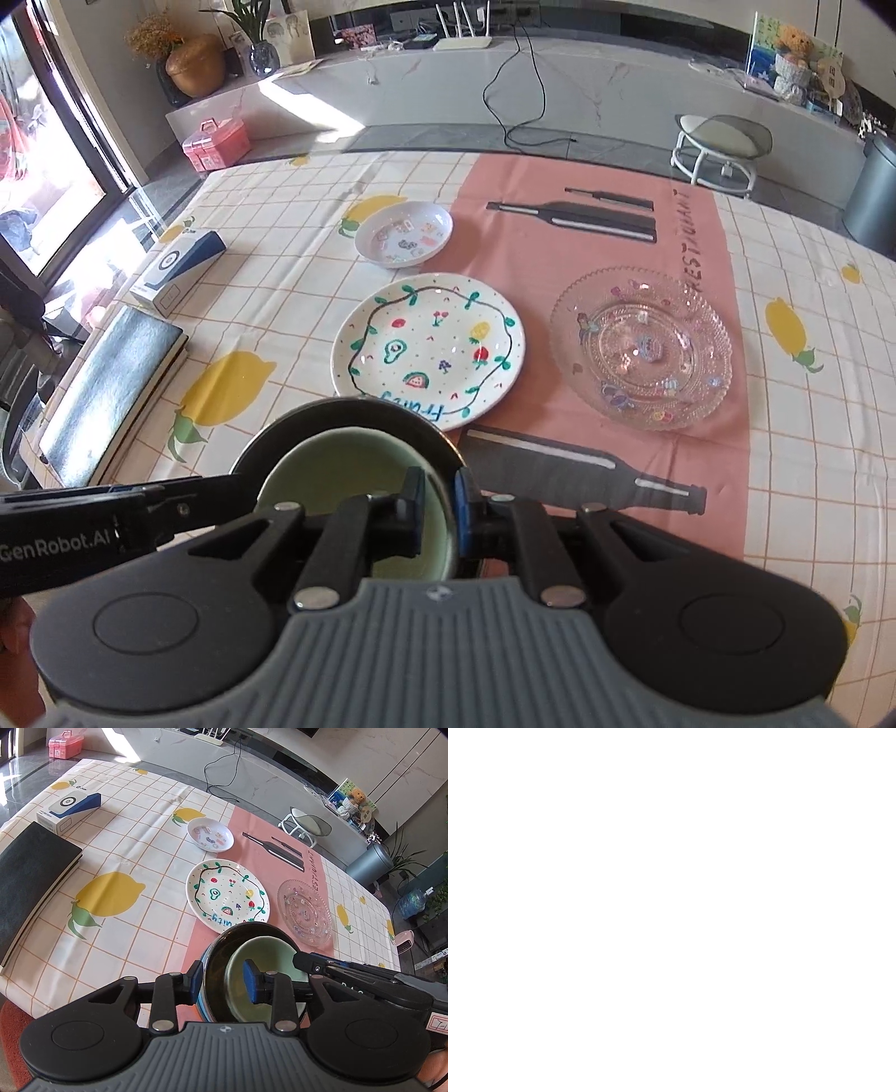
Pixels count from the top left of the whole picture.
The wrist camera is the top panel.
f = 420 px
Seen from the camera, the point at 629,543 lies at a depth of 7.5 cm.
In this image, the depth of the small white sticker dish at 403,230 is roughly 40.1 cm.
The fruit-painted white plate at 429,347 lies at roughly 31.4 cm from the camera.
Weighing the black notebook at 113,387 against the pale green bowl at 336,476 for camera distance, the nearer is the pale green bowl.
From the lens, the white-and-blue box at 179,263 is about 40.2 cm away.
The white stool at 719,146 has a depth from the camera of 82.5 cm.
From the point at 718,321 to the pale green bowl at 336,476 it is 30.4 cm.
